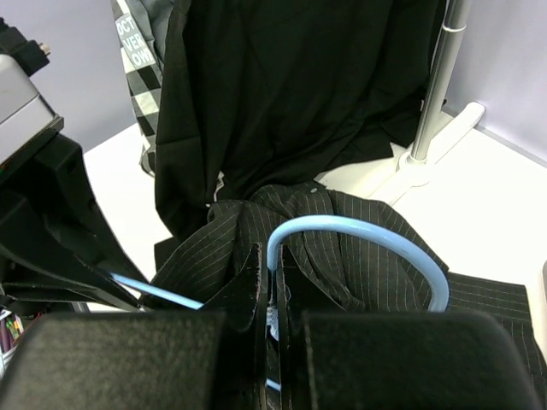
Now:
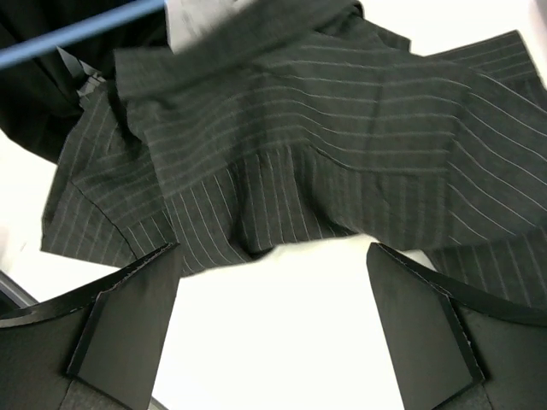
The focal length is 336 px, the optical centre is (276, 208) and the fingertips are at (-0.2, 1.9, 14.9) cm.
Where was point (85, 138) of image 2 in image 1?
[207, 237]
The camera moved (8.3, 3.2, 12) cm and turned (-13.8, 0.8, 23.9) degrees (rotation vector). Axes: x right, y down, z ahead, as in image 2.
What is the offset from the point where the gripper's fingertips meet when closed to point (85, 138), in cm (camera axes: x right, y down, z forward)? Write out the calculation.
Same point in image 1: (207, 237)
Lens distortion: small
Without the rotation = (207, 237) rotated by (13.8, -0.8, -23.9) degrees = (203, 185)
Disparity in x = 203 - 85 = 118 px
Pixels from centre = 203 - 276 = -73 px
Depth = (focal length * move right - pixels from centre * move ahead) / disparity = (336 * 8.3 - (-73) * 12) / 118 = (2788.8 - (-876)) / 118 = 3664.8 / 118 = 31.1 cm
Right of the camera ≈ -18.0 cm
Down from the camera ≈ -6.6 cm
Offset = (right, down, depth) - fingertips = (-18.0, -6.6, 31.1) - (-0.2, 1.9, 14.9) = (-17.8, -8.5, 16.2) cm
Between the fingers? no
